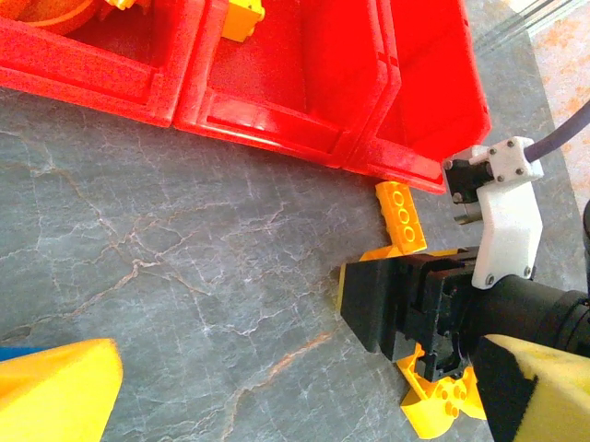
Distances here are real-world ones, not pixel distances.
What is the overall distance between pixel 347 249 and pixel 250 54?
0.166 meters

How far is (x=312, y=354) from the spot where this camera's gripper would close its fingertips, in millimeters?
158

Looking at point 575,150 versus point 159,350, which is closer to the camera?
point 159,350

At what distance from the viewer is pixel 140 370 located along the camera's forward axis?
0.184m

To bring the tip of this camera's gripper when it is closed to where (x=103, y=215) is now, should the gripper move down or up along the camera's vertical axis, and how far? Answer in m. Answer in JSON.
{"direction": "up", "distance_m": 0.038}

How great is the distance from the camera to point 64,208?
0.604 feet

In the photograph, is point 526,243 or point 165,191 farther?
point 165,191

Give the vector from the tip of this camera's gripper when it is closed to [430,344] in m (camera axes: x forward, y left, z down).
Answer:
(0.087, -0.069, 0.027)

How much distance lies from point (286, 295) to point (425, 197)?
0.623ft

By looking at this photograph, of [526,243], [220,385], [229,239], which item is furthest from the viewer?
[229,239]

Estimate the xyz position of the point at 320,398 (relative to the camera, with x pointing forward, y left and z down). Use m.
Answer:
(0.236, -0.020, 0.116)

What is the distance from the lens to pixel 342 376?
250mm

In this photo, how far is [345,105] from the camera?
251 mm

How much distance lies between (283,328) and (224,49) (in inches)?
7.92

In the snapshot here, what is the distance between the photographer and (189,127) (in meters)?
0.200

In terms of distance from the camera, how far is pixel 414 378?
0.841 feet

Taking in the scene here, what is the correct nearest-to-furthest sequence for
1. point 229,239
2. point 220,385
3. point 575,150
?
point 220,385, point 229,239, point 575,150

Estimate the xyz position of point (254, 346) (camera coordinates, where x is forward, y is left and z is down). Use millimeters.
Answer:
(221, 22, 76)

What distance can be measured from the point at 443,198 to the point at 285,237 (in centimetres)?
20.3

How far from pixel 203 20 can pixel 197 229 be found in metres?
0.113

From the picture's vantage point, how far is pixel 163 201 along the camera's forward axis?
21.3 cm

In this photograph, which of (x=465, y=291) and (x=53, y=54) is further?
(x=465, y=291)

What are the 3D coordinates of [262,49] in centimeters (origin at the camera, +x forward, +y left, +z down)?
(28.2, 2.2, -13.5)

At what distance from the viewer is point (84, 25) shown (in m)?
0.206

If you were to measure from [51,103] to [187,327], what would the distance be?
5.58 inches

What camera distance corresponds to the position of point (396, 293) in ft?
0.687

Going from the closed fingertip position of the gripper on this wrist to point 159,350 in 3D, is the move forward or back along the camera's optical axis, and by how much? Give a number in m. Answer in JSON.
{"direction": "forward", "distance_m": 0.098}
